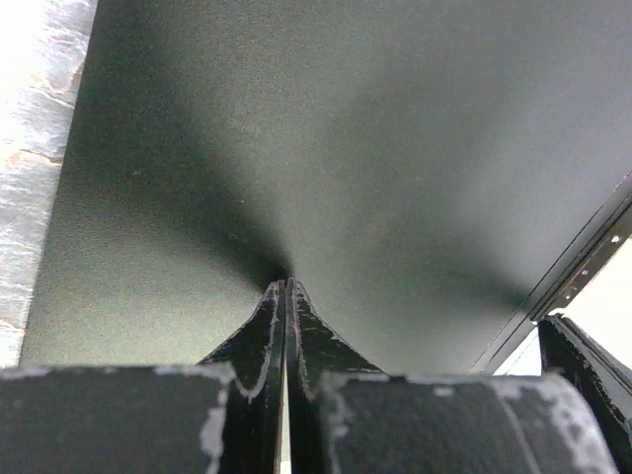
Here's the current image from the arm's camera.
Query: Estimate depth: the spot at (133, 161).
Result: Its depth is about 104 millimeters.
Query: Using depth, how far is the clip at (606, 247) from the spot at (25, 48)?
Result: I'd say 280 millimeters.
Query: Along the viewing direction, how far away is the clip at (606, 247)?
Result: Approximately 248 millimeters.
Query: Checking: how far is the spot at (404, 52) from my camera right now?
Result: I'd estimate 120 millimeters.
